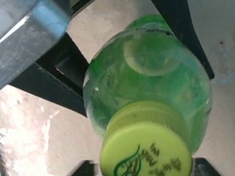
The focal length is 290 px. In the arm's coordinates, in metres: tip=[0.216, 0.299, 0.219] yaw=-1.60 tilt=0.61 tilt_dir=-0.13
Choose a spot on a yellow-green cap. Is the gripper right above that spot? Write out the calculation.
Yellow-green cap: pixel (145, 164)
Spot straight below the gripper: (143, 174)
Error right in the picture ≈ 0.000 m
Error up in the picture ≈ 0.005 m
Picture right, in the arm's axes = (cos(yaw), sin(yaw)) = (cos(-1.60), sin(-1.60)) = (-0.029, -1.000)
Picture up, in the arm's axes = (-sin(yaw), cos(yaw)) = (1.000, -0.029)
Move = error right × picture right + error up × picture up = 0.000 × (-0.029, -1.000) + 0.005 × (1.000, -0.029) = (0.005, 0.000) m
Goal = tip + move = (0.216, 0.299) + (0.005, 0.000) = (0.221, 0.299) m
Distance to move = √(0.005² + 0.000²) = 0.005 m
Lined up (within 0.02 m)? 0.005 < 0.02, so yes
